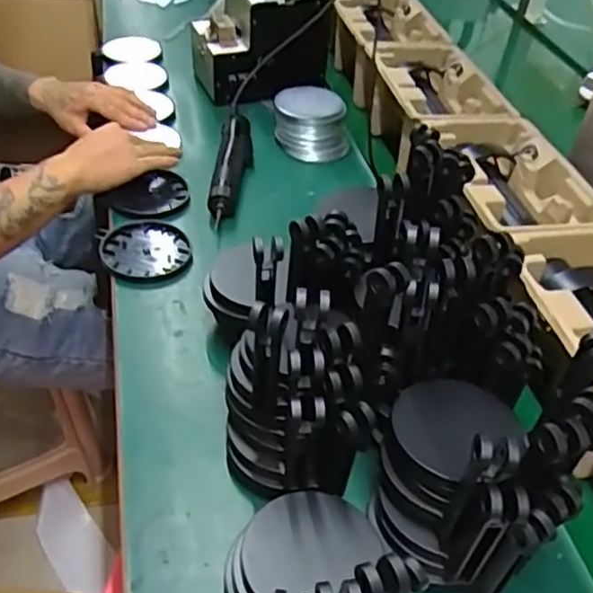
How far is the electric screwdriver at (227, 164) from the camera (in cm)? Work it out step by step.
Edge pixels: (240, 113), (216, 228)
Actual size across the view ~ 15.6 cm
Size in pixels = sqrt((240 - 216)**2 + (228 - 113)**2) = 117 px
Focal length ~ 660 px
Depth = focal length * actual size / size in pixels = 660 * 15.6 / 117 = 88.0 cm
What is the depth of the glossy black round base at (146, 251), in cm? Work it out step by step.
Edge pixels: (98, 252), (192, 252)
Actual size across the view ~ 10.8 cm
Size in pixels = 192 - 98 = 94 px
Depth = focal length * actual size / size in pixels = 660 * 10.8 / 94 = 75.8 cm
